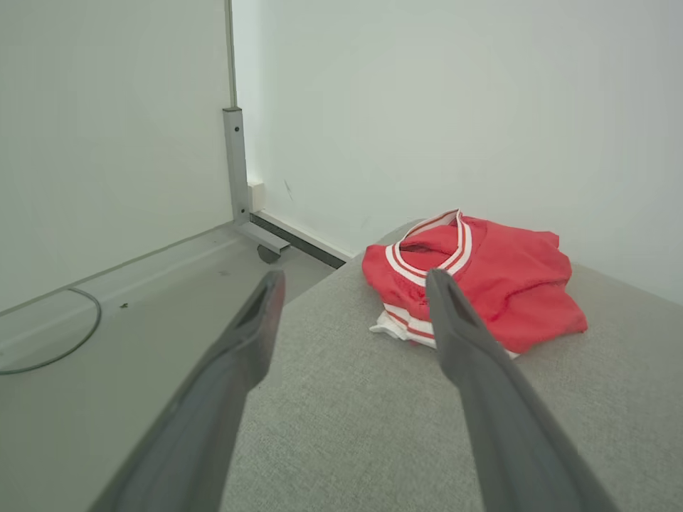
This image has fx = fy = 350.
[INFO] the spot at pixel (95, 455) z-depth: 0.519 m
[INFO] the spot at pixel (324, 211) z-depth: 0.913 m
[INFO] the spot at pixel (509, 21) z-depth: 0.536 m
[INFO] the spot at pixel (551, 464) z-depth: 0.054 m
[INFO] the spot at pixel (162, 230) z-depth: 0.835 m
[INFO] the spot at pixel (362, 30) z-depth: 0.686 m
